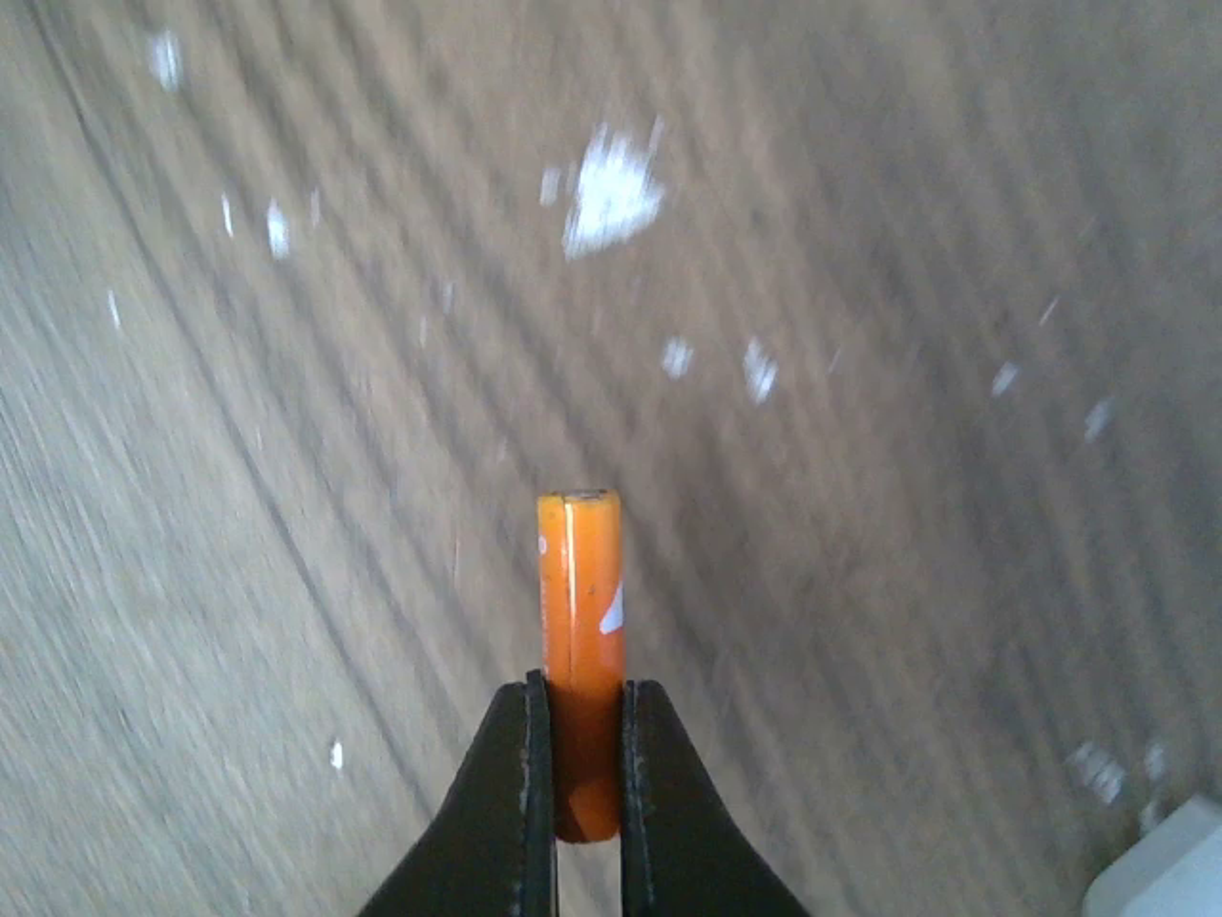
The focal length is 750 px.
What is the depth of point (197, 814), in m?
0.135
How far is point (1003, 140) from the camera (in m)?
0.147
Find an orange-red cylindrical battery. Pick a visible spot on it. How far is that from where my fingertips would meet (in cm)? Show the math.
Where the fingertips would meet: pixel (619, 727), depth: about 9.5 cm
Orange-red cylindrical battery: pixel (579, 524), depth: about 8.6 cm
Forward = object depth - fingertip depth = 8.6 - 9.5 = -0.9 cm
Right of the fingertips: about -0.5 cm
Down from the fingertips: about -2.7 cm
Total distance = sqrt(forward^2 + right^2 + down^2) = sqrt((-0.9)^2 + (-0.5)^2 + (-2.7)^2) = 2.9 cm
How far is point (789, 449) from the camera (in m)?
0.146
